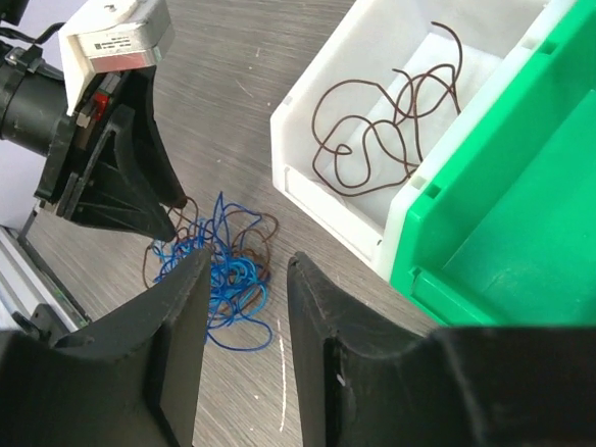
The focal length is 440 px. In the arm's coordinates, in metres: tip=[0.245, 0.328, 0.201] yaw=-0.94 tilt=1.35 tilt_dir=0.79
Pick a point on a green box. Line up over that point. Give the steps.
Green box: at (547, 238)
Spot straight below the gripper: (409, 330)
Gap right in the picture ≈ 0.089 m
Gap up in the picture ≈ 0.044 m
Picture right, in the arm's axes = (cos(yaw), sin(yaw)) = (cos(-0.94), sin(-0.94)) = (0.590, -0.808)
Picture up, in the arm's axes = (-sin(yaw), cos(yaw)) = (0.808, 0.590)
Move = gap right * picture right + gap up * picture up = 0.089 * (0.590, -0.808) + 0.044 * (0.808, 0.590) = (0.088, -0.046) m
New position = tip + move = (0.245, 0.328) + (0.088, -0.046) = (0.333, 0.282) m
Length of the move = sqrt(0.088^2 + (-0.046)^2) = 0.099 m
Already lined up (within 0.02 m)? 0.099 >= 0.02, so no
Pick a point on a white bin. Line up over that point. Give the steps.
White bin: at (502, 7)
Spot straight below the gripper: (409, 330)
Gap right in the picture ≈ 0.100 m
Gap up in the picture ≈ 0.164 m
Picture right, in the arm's axes = (cos(yaw), sin(yaw)) = (cos(-0.94), sin(-0.94)) = (0.590, -0.808)
Picture up, in the arm's axes = (-sin(yaw), cos(yaw)) = (0.808, 0.590)
Move = gap right * picture right + gap up * picture up = 0.100 * (0.590, -0.808) + 0.164 * (0.808, 0.590) = (0.192, 0.016) m
New position = tip + move = (0.245, 0.328) + (0.192, 0.016) = (0.437, 0.344) m
Length of the move = sqrt(0.192^2 + 0.016^2) = 0.193 m
Already lined up (within 0.02 m)? 0.193 >= 0.02, so no
